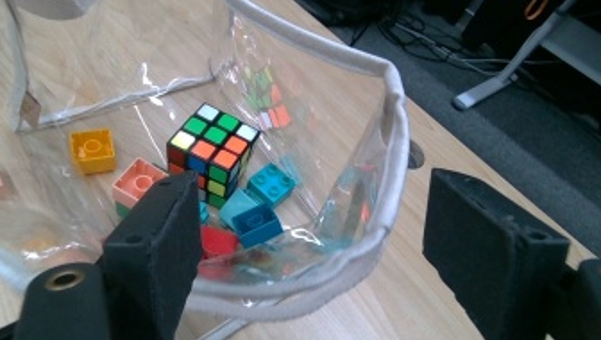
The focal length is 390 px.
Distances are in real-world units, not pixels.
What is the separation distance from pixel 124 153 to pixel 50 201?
73 mm

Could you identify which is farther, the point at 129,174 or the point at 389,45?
the point at 389,45

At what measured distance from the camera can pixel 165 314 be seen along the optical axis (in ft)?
0.23

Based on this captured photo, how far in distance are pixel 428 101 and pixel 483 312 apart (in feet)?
5.77

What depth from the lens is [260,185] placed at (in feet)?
1.12

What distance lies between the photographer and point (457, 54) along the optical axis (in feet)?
6.62

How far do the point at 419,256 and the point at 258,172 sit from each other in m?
0.17

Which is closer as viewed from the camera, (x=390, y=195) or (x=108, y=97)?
(x=390, y=195)

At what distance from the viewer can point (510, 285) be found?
7.1 centimetres

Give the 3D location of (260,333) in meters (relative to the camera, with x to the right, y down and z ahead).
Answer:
(-0.030, 0.122, 0.288)

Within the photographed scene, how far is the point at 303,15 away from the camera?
572 mm

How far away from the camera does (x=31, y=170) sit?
309 mm

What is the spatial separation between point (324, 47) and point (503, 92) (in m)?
2.04

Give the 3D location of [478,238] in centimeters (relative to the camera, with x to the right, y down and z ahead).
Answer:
(3.6, 1.4, 8.0)

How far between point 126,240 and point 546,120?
7.178 ft

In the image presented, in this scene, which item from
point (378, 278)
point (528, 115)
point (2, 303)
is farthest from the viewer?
point (528, 115)

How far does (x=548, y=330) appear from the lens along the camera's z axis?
73 millimetres

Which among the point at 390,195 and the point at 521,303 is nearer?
the point at 521,303

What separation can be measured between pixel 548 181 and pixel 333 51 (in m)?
1.74

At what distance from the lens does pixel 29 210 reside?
11.42 inches

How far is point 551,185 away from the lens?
1606mm

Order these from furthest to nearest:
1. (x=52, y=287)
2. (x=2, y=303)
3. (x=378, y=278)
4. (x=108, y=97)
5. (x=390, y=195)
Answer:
(x=108, y=97) → (x=378, y=278) → (x=2, y=303) → (x=390, y=195) → (x=52, y=287)

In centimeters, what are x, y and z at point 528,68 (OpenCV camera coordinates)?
(113.0, -50.3, 198.5)
